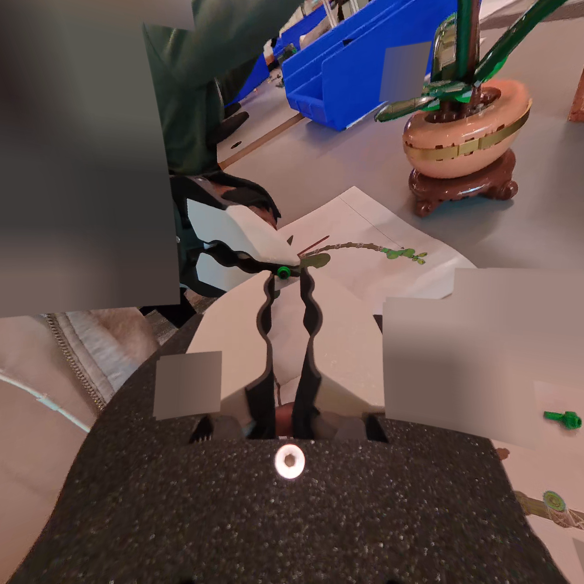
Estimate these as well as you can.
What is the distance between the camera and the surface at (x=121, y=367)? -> Around 195 millimeters.
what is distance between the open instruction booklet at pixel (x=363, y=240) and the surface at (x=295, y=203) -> They're about 149 millimeters apart.
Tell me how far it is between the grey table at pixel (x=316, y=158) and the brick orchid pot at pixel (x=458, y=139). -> Around 287 millimeters, point to point.
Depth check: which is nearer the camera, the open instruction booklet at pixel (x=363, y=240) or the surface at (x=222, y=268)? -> The surface at (x=222, y=268) is the nearer one.
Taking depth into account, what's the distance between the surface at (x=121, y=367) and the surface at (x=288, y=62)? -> It comes to 624 millimeters.
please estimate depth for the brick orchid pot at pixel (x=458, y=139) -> Maybe 171 millimeters.
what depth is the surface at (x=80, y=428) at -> I'd estimate 167 millimeters.
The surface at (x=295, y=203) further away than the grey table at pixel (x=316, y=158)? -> No.
